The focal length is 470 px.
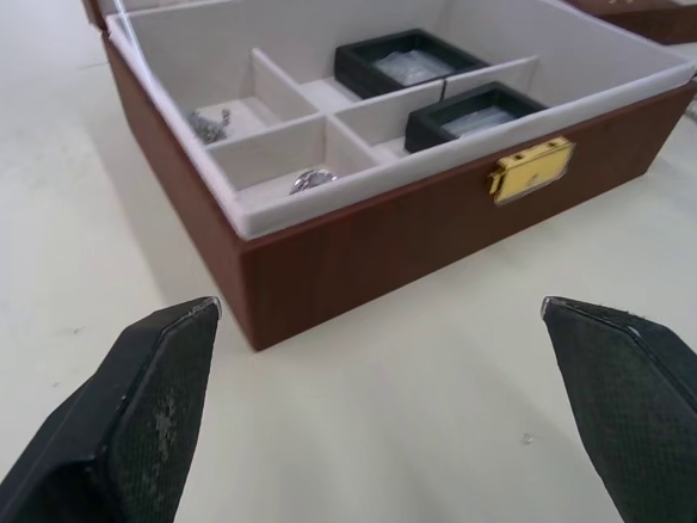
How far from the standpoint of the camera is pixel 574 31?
0.242 metres

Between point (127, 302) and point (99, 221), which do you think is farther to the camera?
point (99, 221)

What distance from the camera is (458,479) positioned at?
0.439 ft

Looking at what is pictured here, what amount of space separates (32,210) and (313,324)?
0.145 meters

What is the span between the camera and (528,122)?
0.168m

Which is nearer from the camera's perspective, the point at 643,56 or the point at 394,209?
the point at 394,209

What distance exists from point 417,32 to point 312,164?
140 mm

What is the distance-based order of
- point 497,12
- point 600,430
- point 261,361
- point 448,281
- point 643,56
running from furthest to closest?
point 497,12 → point 643,56 → point 448,281 → point 261,361 → point 600,430

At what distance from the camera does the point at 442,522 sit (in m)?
0.126

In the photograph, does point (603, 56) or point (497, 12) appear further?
point (497, 12)

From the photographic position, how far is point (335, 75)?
289 mm

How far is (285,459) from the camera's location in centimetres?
13.6

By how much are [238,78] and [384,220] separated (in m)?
0.153

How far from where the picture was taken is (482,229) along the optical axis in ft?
0.627

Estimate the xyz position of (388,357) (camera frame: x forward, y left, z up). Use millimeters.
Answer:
(164, -14, -34)

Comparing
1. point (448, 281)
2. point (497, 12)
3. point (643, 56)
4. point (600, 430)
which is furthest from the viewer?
point (497, 12)

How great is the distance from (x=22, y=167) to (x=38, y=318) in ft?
0.345

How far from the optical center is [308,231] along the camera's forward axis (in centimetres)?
13.7

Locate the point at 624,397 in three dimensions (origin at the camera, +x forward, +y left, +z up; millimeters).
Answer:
(74, -44, -22)

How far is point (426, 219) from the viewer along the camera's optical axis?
0.165 meters

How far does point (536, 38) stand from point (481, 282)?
0.525 ft

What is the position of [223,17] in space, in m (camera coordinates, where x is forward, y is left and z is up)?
(0.229, 0.062, 0.120)
